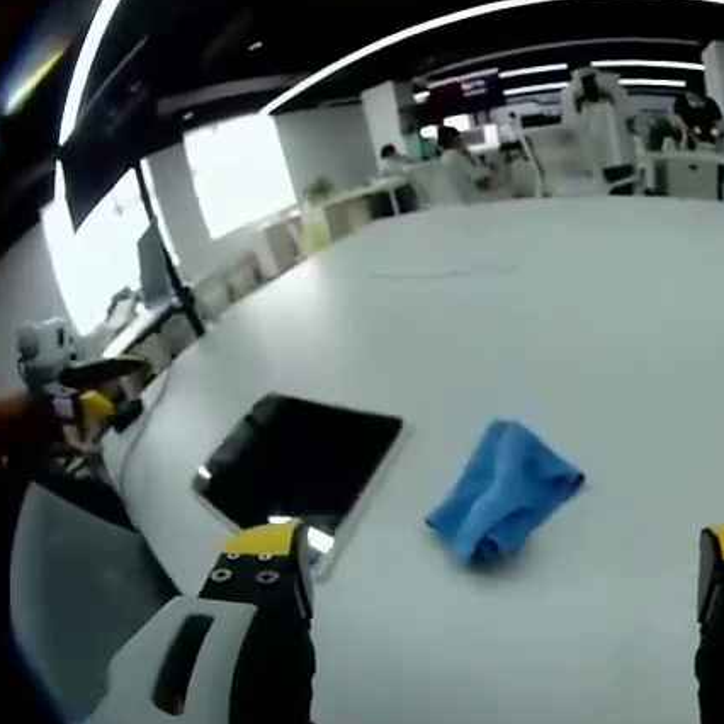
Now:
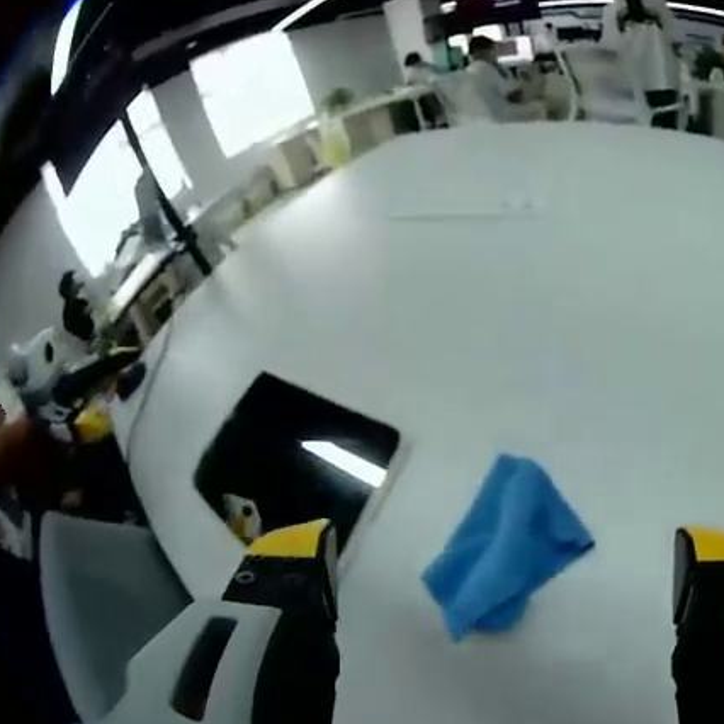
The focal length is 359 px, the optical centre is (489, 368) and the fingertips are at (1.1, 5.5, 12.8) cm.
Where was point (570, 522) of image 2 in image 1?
[559, 465]
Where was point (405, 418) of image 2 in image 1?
[405, 413]
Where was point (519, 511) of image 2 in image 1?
[512, 459]
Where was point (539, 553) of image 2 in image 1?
[534, 491]
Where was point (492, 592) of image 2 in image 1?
[494, 512]
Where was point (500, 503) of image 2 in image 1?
[495, 456]
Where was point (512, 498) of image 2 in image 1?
[505, 450]
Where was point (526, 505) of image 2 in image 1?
[518, 455]
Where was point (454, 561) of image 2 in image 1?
[457, 504]
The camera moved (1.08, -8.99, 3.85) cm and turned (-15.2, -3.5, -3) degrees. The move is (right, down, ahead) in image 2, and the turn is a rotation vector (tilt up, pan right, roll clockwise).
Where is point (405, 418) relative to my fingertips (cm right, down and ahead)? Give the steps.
Match in image 1: (405, 413)
Lens distortion: small
Corrected for the turn = (405, 413) rotated by (15.2, 3.5, 3) degrees = (428, 313)
Shift in y = 313 - 418 = -105 px
Pixels from centre = 313 - 368 = -55 px
Depth = (focal length × move down - pixels from centre × move ahead) / shift = (359 × (-8.99) - (-55) × 3.85) / (-105) = (-3227.41 - (-211.75)) / (-105) = -3015.66 / (-105) = 28.7 cm
Right of the camera ≈ -6.9 cm
Down from the camera ≈ 4.2 cm
From the fingertips = (right, down, depth) - fingertips = (-6.9, 4.2, 28.7) - (1.1, 5.5, 12.8) = (-8.0, -1.3, 15.9) cm
Would closing now pinch that exact spot? no
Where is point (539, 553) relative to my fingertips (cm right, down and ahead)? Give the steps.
Match in image 1: (534, 491)
Lens distortion: too large to triangulate
Depth by eye ≈ 19.5 cm
Right of the camera ≈ 3.0 cm
Down from the camera ≈ 11.2 cm
From the fingertips = (right, down, depth) - fingertips = (3.0, 11.2, 19.5) - (1.1, 5.5, 12.8) = (1.9, 5.7, 6.7) cm
Would closing now pinch that exact spot? no
